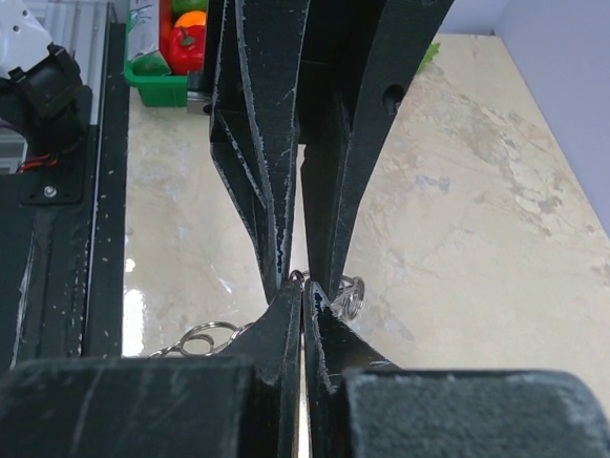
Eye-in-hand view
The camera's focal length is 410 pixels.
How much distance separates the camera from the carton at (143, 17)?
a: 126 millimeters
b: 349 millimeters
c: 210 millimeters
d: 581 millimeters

d: 581 millimeters

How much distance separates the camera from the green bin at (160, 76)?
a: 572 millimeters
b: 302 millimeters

a: 572 millimeters

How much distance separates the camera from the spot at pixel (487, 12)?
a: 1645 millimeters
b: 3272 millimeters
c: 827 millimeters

c: 827 millimeters

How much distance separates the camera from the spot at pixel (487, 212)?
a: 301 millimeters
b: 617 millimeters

b: 617 millimeters

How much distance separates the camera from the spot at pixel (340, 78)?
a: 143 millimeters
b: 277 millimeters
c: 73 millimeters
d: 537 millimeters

a: 143 millimeters

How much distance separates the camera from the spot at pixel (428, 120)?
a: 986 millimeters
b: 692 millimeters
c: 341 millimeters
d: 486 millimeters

b: 692 millimeters

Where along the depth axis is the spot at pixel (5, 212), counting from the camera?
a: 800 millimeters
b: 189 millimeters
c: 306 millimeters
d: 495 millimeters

d: 495 millimeters

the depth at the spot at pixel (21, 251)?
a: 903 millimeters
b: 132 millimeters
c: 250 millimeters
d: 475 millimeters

d: 475 millimeters

